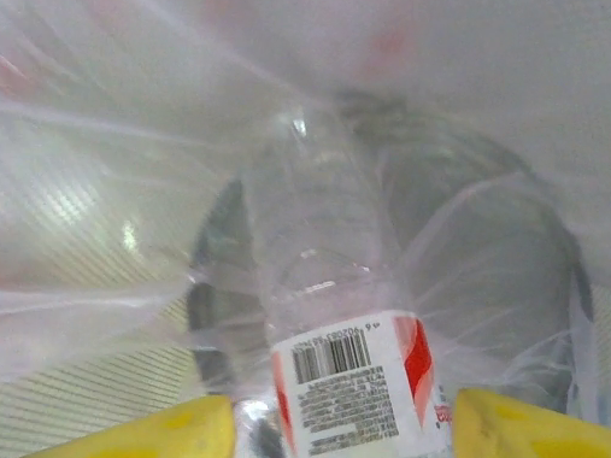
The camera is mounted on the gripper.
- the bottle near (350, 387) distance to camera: 16.1 centimetres
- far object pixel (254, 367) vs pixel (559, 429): pixel (254, 367)
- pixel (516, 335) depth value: 24.3 centimetres
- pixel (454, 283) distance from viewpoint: 25.1 centimetres
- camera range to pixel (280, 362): 17.8 centimetres
